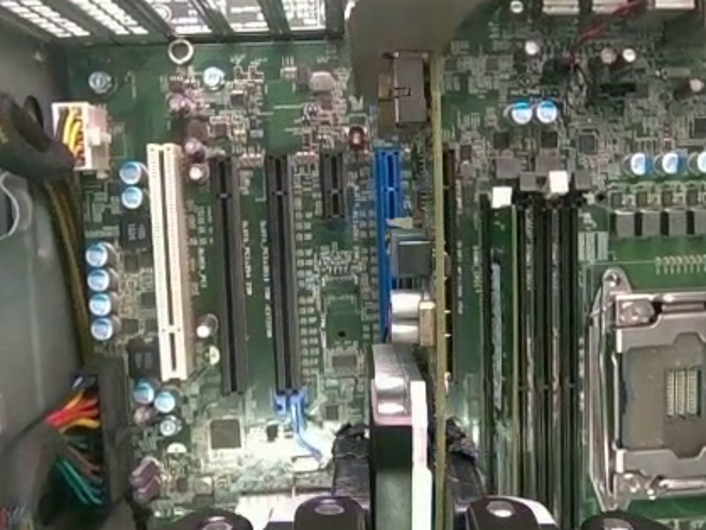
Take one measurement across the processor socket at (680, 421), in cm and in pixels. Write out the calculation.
True size: about 8.3 cm
Endpoints: (678, 290), (682, 495)
Apparent size = sqrt((682 - 678)^2 + (495 - 290)^2) = 205 px
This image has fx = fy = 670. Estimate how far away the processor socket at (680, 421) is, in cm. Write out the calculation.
Depth = focal length * true size / apparent size = 670 * 8.3 / 205 = 27.1 cm
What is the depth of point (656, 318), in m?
0.26
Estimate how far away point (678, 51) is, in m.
0.26
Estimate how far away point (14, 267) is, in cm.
21.2
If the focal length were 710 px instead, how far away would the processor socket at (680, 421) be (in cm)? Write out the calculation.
Depth = focal length * true size / apparent size = 710 * 8.3 / 205 = 28.7 cm
